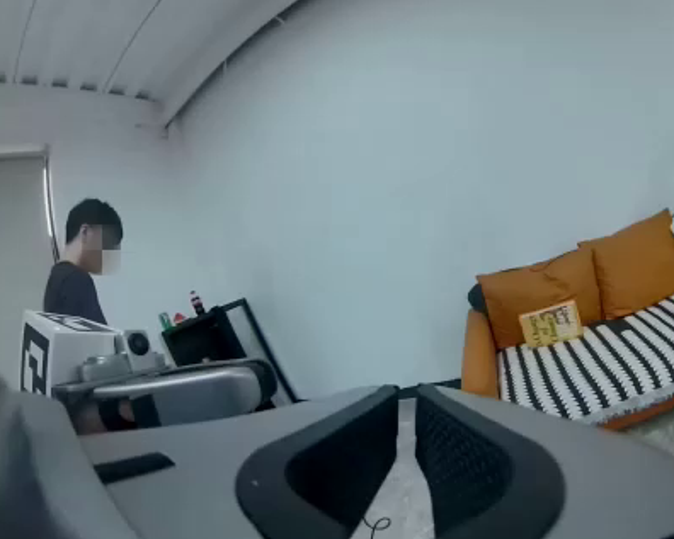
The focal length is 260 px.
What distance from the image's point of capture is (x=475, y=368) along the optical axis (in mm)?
763

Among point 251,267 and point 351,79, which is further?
point 251,267

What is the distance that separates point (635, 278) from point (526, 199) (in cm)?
63.1

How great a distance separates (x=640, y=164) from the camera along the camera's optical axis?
0.620 m

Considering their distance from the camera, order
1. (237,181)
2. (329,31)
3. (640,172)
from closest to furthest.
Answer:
(640,172) < (329,31) < (237,181)

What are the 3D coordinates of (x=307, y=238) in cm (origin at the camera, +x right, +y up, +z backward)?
(-19.1, 19.2, -165.9)

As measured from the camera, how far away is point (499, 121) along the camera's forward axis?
962mm

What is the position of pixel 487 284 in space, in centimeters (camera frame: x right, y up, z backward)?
(64.5, -7.2, -98.1)

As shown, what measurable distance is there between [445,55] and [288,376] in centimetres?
241.6

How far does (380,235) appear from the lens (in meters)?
1.413

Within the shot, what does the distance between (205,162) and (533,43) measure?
237.1cm

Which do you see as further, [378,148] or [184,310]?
[184,310]

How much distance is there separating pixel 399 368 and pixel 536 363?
92.2 cm

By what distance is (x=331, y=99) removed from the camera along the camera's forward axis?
1.381 m

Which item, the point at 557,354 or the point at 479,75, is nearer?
the point at 557,354

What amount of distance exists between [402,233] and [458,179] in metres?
0.417

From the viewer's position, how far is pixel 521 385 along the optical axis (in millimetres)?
719

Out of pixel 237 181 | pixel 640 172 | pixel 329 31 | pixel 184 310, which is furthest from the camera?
pixel 184 310

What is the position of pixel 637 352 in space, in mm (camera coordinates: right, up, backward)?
(965, -306, -458)

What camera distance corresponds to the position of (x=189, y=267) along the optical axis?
2401 millimetres

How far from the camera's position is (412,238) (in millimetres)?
1326

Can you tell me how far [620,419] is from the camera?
408 millimetres

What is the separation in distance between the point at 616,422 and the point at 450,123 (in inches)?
56.96
